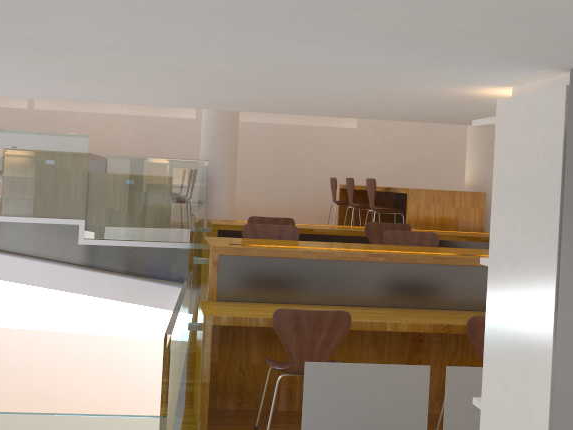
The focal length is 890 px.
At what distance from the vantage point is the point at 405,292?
522cm

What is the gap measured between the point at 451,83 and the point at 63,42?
34.3 inches

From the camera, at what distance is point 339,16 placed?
126cm

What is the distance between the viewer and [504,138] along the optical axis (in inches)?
78.5

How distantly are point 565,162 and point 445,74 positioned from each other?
0.31m

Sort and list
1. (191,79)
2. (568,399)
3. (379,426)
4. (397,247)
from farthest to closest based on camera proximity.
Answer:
1. (397,247)
2. (379,426)
3. (191,79)
4. (568,399)

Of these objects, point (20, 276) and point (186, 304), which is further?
point (20, 276)

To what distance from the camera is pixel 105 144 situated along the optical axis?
38.0ft

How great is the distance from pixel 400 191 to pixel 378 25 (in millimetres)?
7483

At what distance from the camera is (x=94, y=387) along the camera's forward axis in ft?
38.4

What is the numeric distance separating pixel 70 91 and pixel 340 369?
1363mm

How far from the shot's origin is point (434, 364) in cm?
522

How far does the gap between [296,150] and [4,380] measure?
489 centimetres

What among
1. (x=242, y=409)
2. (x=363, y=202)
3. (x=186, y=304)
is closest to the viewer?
(x=186, y=304)

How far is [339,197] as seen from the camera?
37.9 ft

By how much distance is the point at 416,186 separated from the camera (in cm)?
1224

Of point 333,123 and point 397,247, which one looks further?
point 333,123

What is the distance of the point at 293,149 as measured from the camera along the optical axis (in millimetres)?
11959

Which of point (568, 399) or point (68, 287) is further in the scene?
point (68, 287)

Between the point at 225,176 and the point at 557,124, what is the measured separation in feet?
27.3

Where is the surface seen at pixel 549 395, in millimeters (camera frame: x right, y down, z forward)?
(501, 343, 1732)

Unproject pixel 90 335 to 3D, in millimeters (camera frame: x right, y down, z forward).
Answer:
(-2588, 1588, 11682)

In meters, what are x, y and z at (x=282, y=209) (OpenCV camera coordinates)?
(-0.06, -0.08, 11.98)
